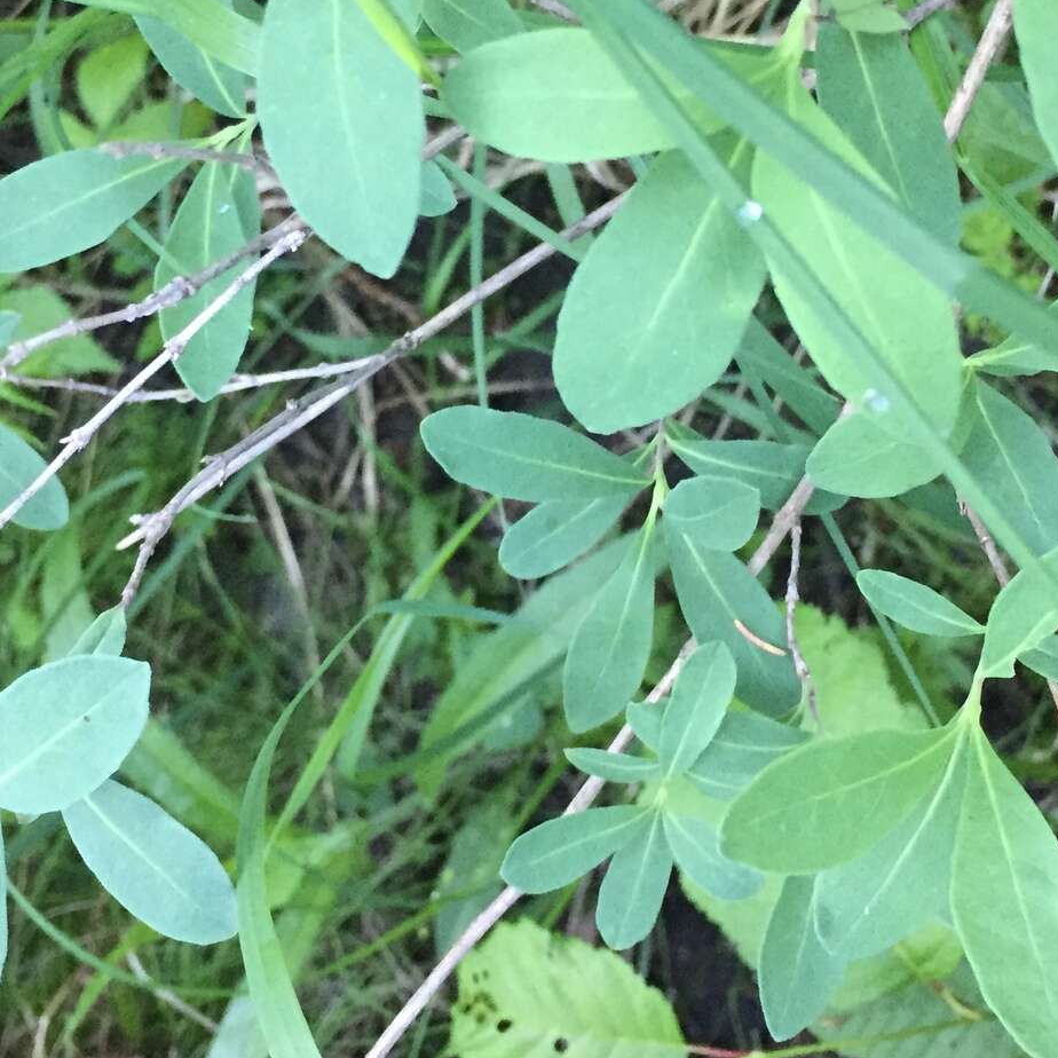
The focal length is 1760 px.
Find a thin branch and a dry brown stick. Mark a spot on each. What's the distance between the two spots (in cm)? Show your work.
Thin branch: at (136, 383), depth: about 29.1 cm
Dry brown stick: at (336, 395), depth: about 32.0 cm
Gap across the image: about 2.9 cm
Depth gap = 32.0 - 29.1 = 2.9 cm
Distance = sqrt(gap across the image^2 + depth gap^2) = sqrt(2.9^2 + 2.9^2) = 4.1 cm
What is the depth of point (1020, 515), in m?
0.285
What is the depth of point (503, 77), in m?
0.219
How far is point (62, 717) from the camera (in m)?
0.270
